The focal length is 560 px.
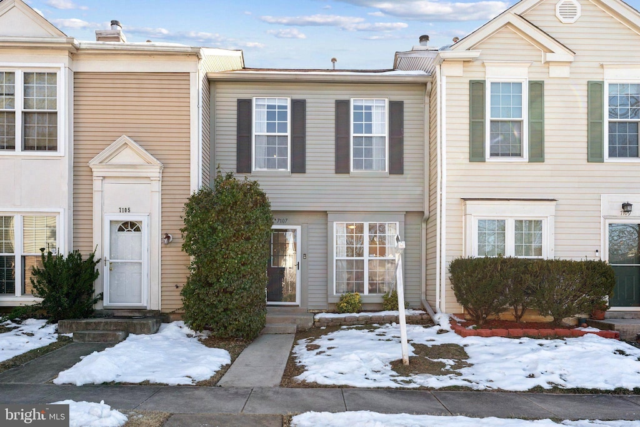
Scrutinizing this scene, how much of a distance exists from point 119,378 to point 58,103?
6.15 meters

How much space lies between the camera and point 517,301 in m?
10.3

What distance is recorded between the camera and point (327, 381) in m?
7.52

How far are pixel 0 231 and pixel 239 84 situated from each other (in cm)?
563

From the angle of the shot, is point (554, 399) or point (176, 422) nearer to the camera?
point (176, 422)

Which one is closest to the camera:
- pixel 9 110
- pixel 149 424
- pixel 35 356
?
pixel 149 424

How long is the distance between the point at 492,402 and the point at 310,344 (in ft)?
12.2

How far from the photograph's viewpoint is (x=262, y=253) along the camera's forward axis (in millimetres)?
10133

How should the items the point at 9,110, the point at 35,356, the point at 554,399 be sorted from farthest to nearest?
the point at 9,110
the point at 35,356
the point at 554,399

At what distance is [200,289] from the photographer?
32.3 feet

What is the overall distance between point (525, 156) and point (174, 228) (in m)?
7.23

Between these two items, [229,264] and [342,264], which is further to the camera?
[342,264]

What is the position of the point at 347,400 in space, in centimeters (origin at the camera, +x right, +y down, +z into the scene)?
(33, 224, 674)

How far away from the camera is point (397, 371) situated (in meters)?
8.09

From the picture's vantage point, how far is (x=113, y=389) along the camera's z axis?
23.2ft

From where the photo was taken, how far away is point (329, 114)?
12.3 meters

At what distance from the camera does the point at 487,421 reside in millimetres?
5906

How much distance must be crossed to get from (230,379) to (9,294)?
589cm

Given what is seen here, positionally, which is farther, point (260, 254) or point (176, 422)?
point (260, 254)

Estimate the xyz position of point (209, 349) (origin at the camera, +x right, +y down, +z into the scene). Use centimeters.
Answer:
(-183, 225, 934)

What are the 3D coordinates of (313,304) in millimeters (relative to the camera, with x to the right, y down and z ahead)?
(-144, 1985, 12312)

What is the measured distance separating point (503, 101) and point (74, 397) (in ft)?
30.7

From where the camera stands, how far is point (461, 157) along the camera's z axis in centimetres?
1138
